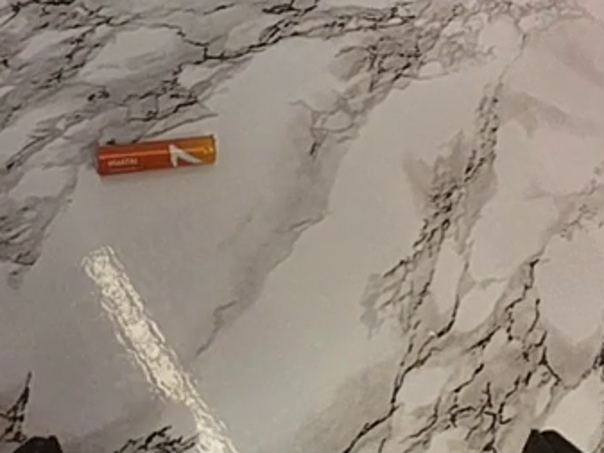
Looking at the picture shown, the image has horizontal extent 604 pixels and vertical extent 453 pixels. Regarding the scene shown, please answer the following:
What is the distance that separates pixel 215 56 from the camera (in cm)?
23.7

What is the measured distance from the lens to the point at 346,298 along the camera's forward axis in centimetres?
21.6

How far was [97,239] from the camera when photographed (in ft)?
0.668

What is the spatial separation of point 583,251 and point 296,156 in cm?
13.1

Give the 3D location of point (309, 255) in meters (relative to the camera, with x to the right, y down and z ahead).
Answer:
(0.003, 0.010, 0.218)

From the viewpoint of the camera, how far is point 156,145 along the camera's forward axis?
21.0 cm

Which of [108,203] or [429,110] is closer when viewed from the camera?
[108,203]

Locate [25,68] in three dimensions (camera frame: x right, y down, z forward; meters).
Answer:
(-0.110, -0.061, 0.218)

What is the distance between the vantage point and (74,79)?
22.1 cm

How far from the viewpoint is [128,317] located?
0.198 metres

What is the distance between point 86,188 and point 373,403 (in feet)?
0.416

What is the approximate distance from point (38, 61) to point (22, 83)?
0.012 m

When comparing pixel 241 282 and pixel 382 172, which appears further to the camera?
pixel 382 172

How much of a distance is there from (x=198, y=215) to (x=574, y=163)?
17.0cm

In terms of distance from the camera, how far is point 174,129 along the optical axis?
0.223 meters

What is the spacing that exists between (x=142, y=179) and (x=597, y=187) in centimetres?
20.0

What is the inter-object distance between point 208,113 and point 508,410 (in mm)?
162

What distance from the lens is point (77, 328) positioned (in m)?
0.193

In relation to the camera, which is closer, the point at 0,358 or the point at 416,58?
the point at 0,358

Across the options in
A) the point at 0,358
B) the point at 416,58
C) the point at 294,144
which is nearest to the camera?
the point at 0,358

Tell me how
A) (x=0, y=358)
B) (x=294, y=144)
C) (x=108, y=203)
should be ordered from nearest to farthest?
1. (x=0, y=358)
2. (x=108, y=203)
3. (x=294, y=144)

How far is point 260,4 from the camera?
9.88 inches

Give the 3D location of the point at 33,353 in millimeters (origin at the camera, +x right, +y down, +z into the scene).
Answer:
(-89, 44, 186)
